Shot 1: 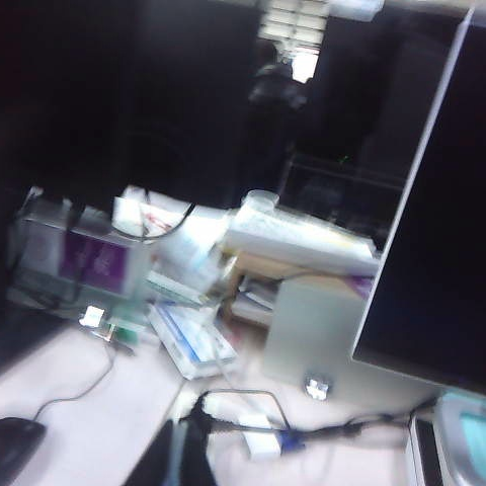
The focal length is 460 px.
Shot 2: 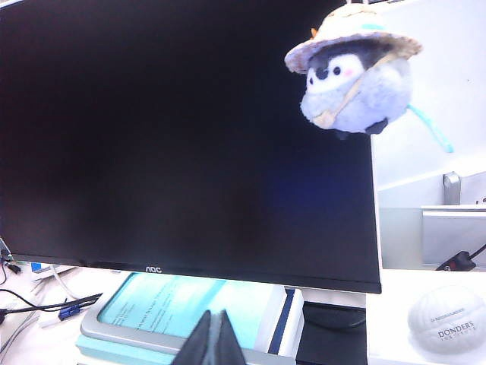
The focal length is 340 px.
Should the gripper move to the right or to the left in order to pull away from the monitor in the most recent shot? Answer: right
